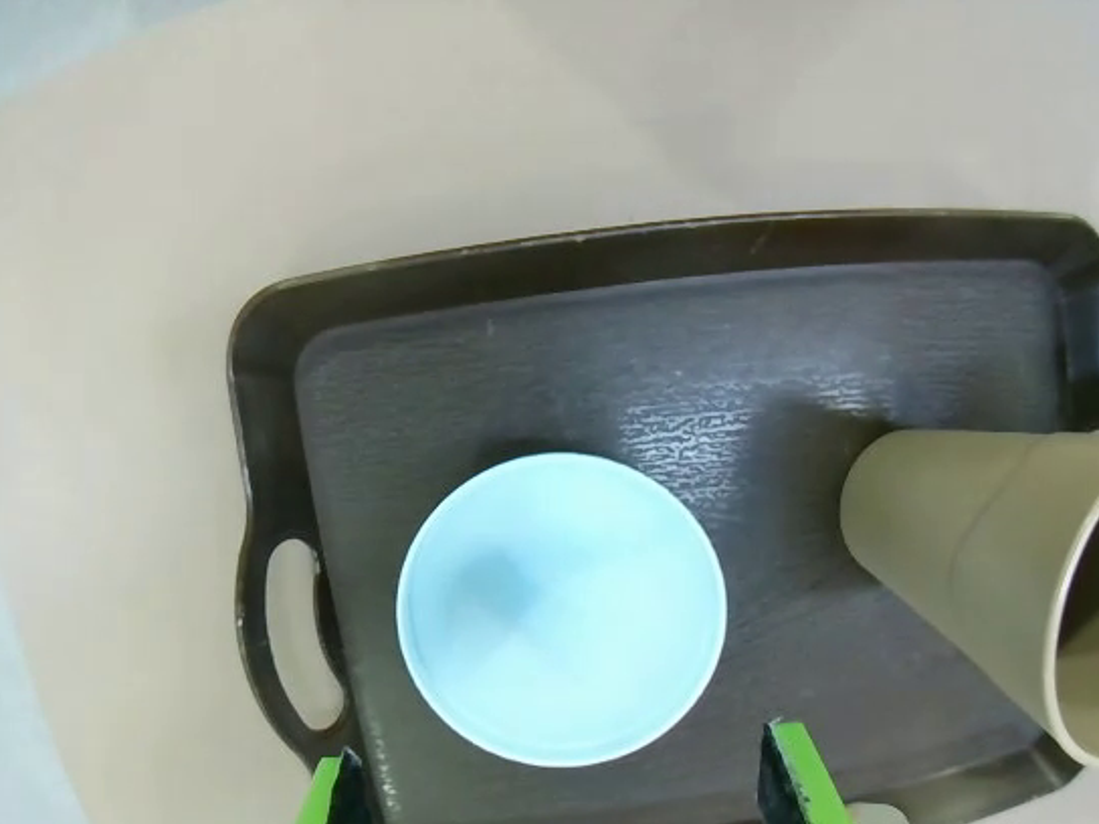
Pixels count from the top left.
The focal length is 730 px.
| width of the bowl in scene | 4.5 inches |
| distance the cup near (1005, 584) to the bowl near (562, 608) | 6.6 inches |
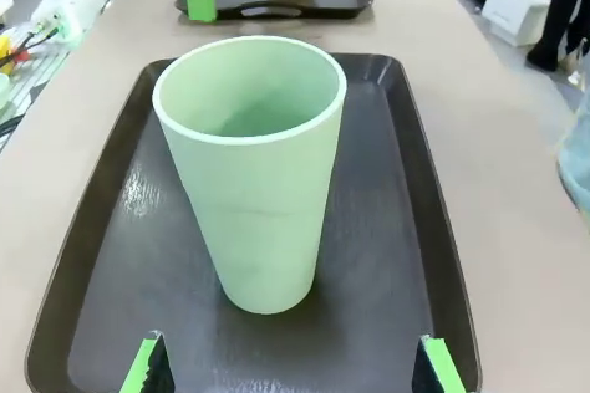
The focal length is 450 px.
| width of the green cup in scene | 2.9 inches |
